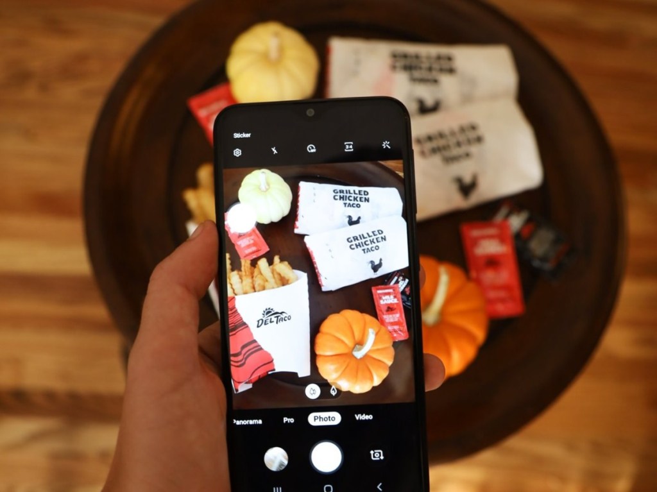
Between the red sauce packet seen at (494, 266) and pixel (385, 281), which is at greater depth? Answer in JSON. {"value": "red sauce packet seen at (494, 266)"}
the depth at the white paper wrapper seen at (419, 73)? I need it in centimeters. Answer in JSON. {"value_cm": 68.9}
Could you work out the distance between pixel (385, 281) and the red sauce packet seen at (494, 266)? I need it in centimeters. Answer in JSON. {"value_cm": 15.6}
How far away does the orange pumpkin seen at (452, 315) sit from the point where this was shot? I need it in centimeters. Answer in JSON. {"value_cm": 62.9}
